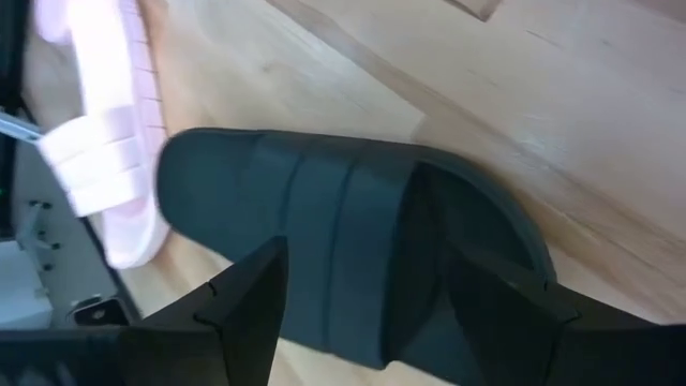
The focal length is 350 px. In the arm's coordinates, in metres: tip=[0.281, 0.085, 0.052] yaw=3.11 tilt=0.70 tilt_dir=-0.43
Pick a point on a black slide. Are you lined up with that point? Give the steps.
Black slide: pixel (354, 247)
Going straight down, the gripper lands at: (417, 232)
Offset right in the picture ≈ -0.021 m
Offset up in the picture ≈ -0.006 m
Picture right, in the arm's axes = (cos(yaw), sin(yaw)) = (cos(3.11), sin(3.11)) = (-1.000, 0.032)
Picture up, in the arm's axes = (-sin(yaw), cos(yaw)) = (-0.032, -1.000)
Move = offset right · picture right + offset up · picture up = -0.021 · (-1.000, 0.032) + (-0.006) · (-0.032, -1.000) = (0.021, 0.005) m
Goal = tip + move = (0.281, 0.085) + (0.021, 0.005) = (0.302, 0.090) m
Length of the move = √(0.021² + 0.005²) = 0.022 m
Lined up (within 0.02 m)? 0.022 ≥ 0.02, so no
